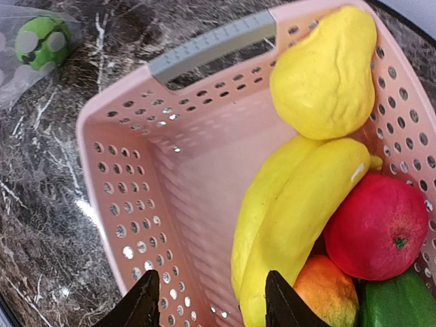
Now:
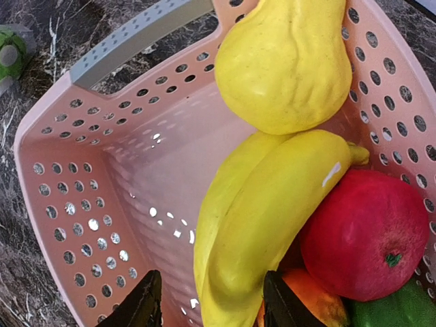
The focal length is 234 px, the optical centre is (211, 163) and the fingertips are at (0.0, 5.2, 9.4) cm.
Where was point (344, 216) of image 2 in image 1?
[364, 205]
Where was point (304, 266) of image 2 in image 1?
[324, 253]
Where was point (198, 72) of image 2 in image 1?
[249, 83]
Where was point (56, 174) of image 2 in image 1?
[112, 156]
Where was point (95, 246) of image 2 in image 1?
[141, 225]
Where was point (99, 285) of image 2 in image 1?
[143, 260]
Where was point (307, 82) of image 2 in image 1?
[344, 101]
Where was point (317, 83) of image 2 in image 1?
[351, 102]
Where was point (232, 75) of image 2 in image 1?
[289, 89]
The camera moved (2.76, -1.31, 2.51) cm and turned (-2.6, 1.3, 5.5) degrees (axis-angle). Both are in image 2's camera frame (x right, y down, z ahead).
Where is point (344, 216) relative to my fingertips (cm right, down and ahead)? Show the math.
Match in image 1: (364, 205)
Lens distortion: significant, but it mostly cancels in the depth
Without the rotation = (364, 205) rotated by (2.6, -1.3, -5.5) degrees = (358, 179)
Parallax in y = 179 - 216 = -37 px
Pixels from centre = 179 - 163 = 16 px
Depth = (focal length * move down - pixels from centre * move ahead) / parallax = (234 * (-1.31) - 16 * 2.51) / (-37) = (-306.54 - 40.16) / (-37) = -346.7 / (-37) = 9.4 cm
Right of the camera ~ 6.1 cm
Down from the camera ~ 2.4 cm
From the fingertips = (right, down, depth) - fingertips = (6.1, 2.4, 9.4) - (0.0, 5.2, 9.4) = (6.1, -2.8, 0.0) cm
If I closed now, would that point be between the fingertips? no
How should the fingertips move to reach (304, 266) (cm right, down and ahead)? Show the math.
Match in image 1: (324, 253)
Lens distortion: significant, but it mostly cancels in the depth
Without the rotation = (324, 253) rotated by (2.6, -1.3, -5.5) degrees = (323, 230)
Parallax in y = 230 - 266 = -36 px
Pixels from centre = 230 - 163 = 67 px
Depth = (focal length * move down - pixels from centre * move ahead) / parallax = (234 * (-1.31) - 67 * 2.51) / (-36) = (-306.54 - 168.17) / (-36) = -474.71 / (-36) = 13.2 cm
Right of the camera ~ 5.9 cm
Down from the camera ~ 6.6 cm
From the fingertips = (right, down, depth) - fingertips = (5.9, 6.6, 13.2) - (0.0, 5.2, 9.4) = (5.9, 1.4, 3.8) cm
If I closed now, would that point be between the fingertips? no
